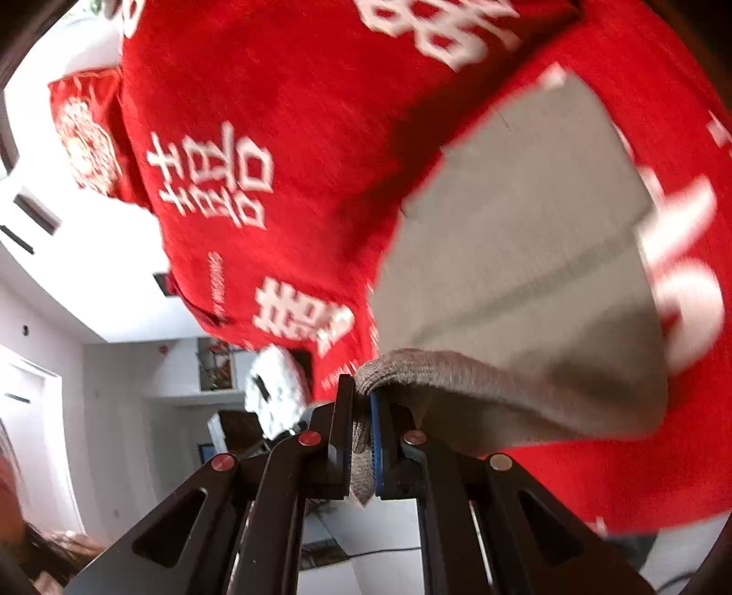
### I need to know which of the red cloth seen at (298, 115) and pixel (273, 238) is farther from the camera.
pixel (273, 238)

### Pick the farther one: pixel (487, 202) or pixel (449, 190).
pixel (449, 190)

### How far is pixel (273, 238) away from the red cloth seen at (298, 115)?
about 30.8 cm

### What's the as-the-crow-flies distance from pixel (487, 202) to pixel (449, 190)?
about 7.9 cm

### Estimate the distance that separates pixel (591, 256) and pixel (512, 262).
about 9.0 cm

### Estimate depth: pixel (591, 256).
about 16.2 cm

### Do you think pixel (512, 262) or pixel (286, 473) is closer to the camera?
pixel (286, 473)

